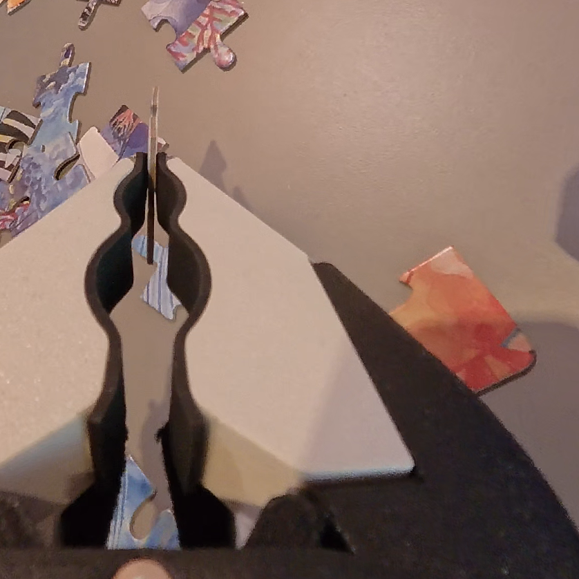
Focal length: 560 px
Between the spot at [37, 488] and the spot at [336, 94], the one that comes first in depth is the spot at [37, 488].
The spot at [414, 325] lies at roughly 165 mm from the camera.
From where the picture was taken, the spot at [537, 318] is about 157 mm away.
